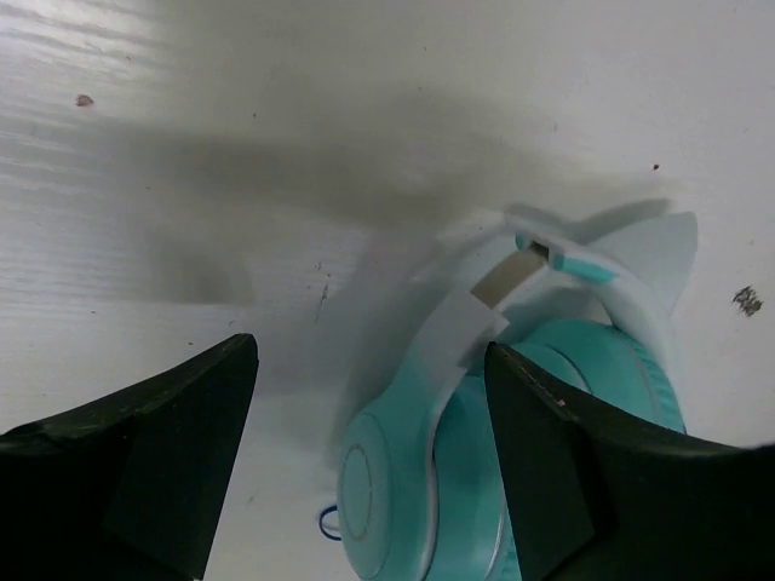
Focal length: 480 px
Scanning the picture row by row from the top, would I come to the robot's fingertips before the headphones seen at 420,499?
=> Yes.
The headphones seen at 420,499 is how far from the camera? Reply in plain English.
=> It's 0.149 metres away.
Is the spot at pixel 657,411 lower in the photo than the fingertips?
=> Yes.
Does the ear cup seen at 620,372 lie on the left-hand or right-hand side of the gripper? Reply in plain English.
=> The ear cup seen at 620,372? right.
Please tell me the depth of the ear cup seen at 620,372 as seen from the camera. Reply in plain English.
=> Somewhere near 0.166 metres.
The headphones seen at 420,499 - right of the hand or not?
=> Yes
